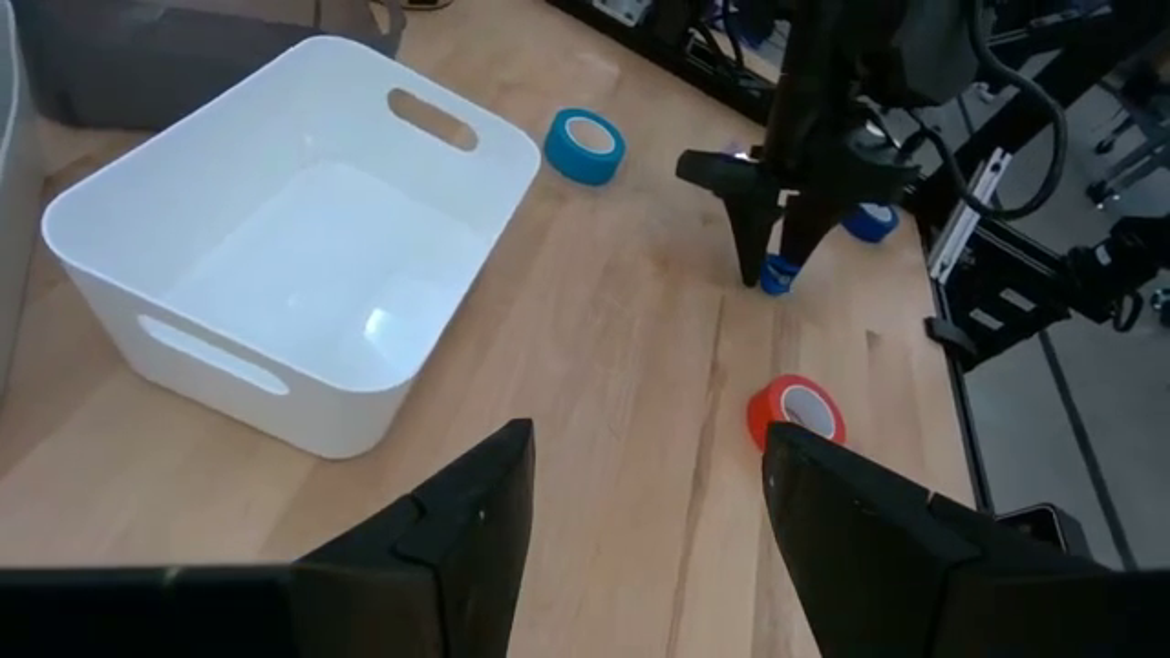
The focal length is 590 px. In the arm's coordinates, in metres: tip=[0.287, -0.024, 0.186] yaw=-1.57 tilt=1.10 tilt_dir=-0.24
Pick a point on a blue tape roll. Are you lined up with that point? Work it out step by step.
Blue tape roll: pixel (587, 165)
Spot straight below the gripper: (421, 655)
Error right in the image ≈ 0.058 m
Error up in the image ≈ 0.338 m
Image right, in the arm's axes = (cos(yaw), sin(yaw)) = (cos(-1.57), sin(-1.57)) = (0.001, -1.000)
Image up, in the arm's axes = (-sin(yaw), cos(yaw)) = (1.000, 0.001)
Move = error right · image right + error up · image up = 0.058 · (0.001, -1.000) + 0.338 · (1.000, 0.001) = (0.338, -0.058) m
Target = tip + move = (0.287, -0.024) + (0.338, -0.058) = (0.625, -0.082) m
Distance to move = √(0.338² + (-0.058)²) = 0.343 m
Lined up (within 0.02 m)? 0.343 ≥ 0.02, so no
